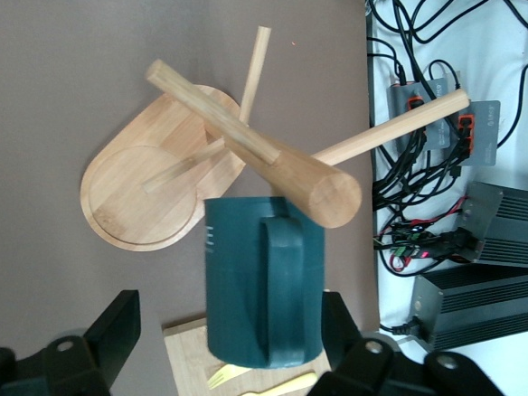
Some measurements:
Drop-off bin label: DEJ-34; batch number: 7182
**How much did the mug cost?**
Can't tell from the photo.

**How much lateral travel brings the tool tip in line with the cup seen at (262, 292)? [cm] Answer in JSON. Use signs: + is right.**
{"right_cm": 1.6}

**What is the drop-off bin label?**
DEJ-34

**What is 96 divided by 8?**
96 divided by 8 is 12.

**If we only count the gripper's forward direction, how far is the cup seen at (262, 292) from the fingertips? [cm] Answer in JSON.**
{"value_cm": 2.3}

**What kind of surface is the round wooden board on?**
A plain grey-brown tabletop.

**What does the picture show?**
A dark teal mug is near a wooden pestle, other wooden pieces and two boards on a grey-brown surface, with black cables and metal boxes at the right.

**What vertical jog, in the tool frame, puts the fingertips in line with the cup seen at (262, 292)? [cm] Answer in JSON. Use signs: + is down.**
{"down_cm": -0.2}

